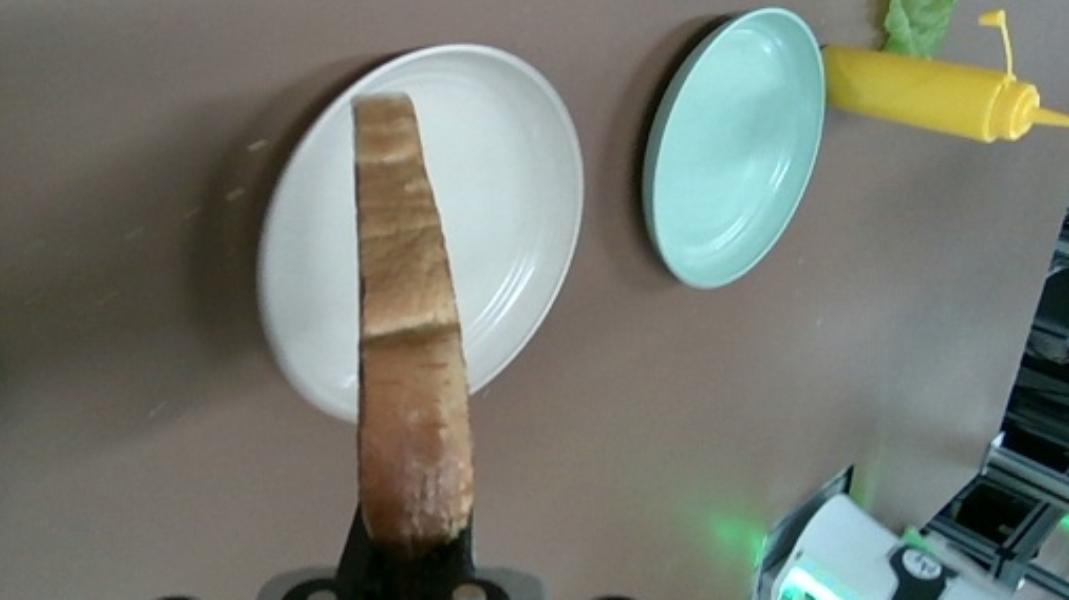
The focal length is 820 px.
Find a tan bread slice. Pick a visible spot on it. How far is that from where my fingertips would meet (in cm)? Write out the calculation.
Where the fingertips would meet: pixel (413, 533), depth ≈ 16.4 cm
Tan bread slice: pixel (413, 375), depth ≈ 13.0 cm
Ahead = object depth - fingertip depth = 13.0 - 16.4 = -3.4 cm
Right of the fingertips ≈ 0.2 cm
Down from the fingertips ≈ -3.8 cm
Total distance = √(ahead² + right² + down²) = √((-3.4)² + 0.2² + (-3.8)²) = 5.1 cm
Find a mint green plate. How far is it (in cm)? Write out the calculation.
Position in the image: (734, 142)
Edge pixels: (693, 283), (772, 9)
Size in the image = √((772 - 693)² + (283 - 9)²) = 285 px
True size ≈ 20.0 cm
Depth = focal length × true size / size in the image = 820 × 20.0 / 285 = 57.5 cm
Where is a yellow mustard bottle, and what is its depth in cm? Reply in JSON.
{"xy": [981, 104], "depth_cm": 56.5}
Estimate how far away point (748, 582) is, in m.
0.902
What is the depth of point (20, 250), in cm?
31.8
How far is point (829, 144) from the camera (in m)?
0.711
